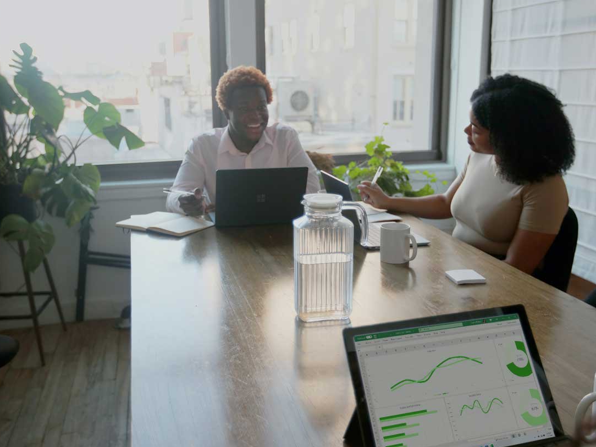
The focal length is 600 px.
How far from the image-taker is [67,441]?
7.42 ft

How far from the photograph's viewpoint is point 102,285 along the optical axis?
337 centimetres

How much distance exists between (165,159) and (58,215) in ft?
2.58

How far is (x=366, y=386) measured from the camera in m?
0.83

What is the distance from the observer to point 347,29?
3691mm

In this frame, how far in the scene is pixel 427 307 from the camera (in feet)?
4.70

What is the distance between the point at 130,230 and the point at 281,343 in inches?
44.9

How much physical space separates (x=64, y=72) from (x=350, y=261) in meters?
2.58

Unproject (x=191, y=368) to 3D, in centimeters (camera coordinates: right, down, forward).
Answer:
(-20, 27, 112)

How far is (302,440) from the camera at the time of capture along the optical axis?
0.91 m

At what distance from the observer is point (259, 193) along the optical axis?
85.5 inches

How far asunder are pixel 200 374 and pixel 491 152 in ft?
4.71

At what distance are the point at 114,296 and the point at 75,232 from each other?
42 centimetres

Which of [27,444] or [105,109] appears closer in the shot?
[27,444]

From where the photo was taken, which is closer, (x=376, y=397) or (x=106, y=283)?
(x=376, y=397)

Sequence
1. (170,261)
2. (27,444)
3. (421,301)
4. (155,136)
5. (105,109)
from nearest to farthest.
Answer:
(421,301) < (170,261) < (27,444) < (105,109) < (155,136)

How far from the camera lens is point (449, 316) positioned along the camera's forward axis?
0.88 m

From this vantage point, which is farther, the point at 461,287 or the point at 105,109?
the point at 105,109

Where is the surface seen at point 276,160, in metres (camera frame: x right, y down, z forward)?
(-0.10, -0.29, 2.73)

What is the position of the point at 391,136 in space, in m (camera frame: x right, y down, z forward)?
(0.62, -0.58, 3.97)

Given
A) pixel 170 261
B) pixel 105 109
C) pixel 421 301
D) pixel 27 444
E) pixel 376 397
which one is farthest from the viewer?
pixel 105 109

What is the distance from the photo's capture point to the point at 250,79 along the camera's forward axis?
8.79 ft

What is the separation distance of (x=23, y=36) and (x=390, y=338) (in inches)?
121
